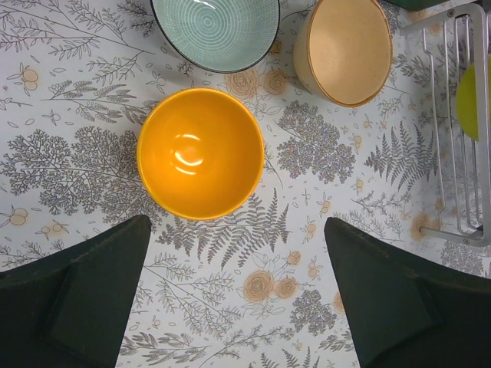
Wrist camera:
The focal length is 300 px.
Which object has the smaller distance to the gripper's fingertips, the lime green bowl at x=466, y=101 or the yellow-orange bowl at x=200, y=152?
The yellow-orange bowl
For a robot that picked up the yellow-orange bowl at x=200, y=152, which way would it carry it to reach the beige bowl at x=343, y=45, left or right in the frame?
Right
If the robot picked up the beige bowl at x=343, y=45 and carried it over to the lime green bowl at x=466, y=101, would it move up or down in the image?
Down
